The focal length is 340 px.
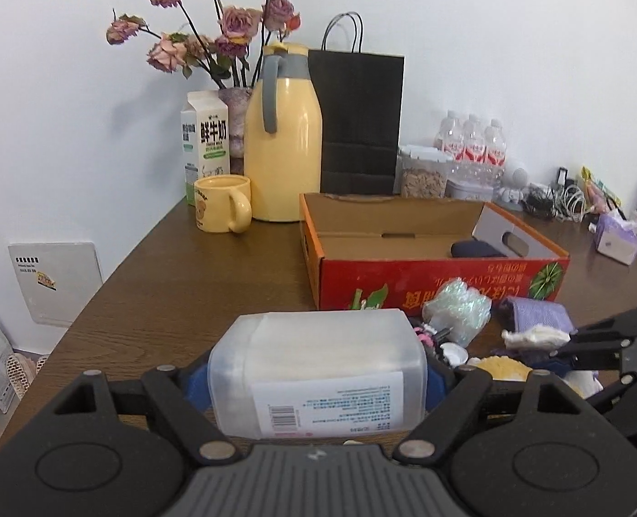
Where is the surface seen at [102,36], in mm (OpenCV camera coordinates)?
(-562, -585, 613)

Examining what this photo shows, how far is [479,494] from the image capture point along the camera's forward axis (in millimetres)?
42

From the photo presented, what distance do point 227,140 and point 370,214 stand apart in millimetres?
322

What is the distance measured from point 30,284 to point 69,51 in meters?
0.805

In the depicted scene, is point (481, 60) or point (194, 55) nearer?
point (194, 55)

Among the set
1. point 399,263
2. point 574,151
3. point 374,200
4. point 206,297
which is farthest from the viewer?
point 574,151

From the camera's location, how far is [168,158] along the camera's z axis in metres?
0.778

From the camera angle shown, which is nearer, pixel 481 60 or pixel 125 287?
pixel 125 287

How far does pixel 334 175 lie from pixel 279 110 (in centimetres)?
23.0

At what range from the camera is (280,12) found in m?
0.489

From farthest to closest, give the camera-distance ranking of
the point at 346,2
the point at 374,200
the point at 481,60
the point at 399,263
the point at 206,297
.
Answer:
the point at 481,60 → the point at 346,2 → the point at 374,200 → the point at 206,297 → the point at 399,263

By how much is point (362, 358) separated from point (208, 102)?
2.054 feet

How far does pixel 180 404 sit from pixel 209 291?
0.325 m

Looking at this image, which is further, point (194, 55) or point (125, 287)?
point (194, 55)

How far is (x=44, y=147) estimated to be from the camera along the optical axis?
0.721 meters

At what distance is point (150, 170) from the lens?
787 millimetres

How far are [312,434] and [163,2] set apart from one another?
2.328 ft

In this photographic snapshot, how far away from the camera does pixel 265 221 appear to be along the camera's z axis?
1.965 feet

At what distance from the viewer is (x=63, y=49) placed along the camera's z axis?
60.6 centimetres

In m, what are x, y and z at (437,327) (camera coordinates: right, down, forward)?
(0.113, 0.065, 0.305)

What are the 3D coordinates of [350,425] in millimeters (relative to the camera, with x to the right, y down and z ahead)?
(11, 55, 104)

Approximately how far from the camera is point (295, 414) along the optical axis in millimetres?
102

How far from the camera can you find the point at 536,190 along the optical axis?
0.787 meters
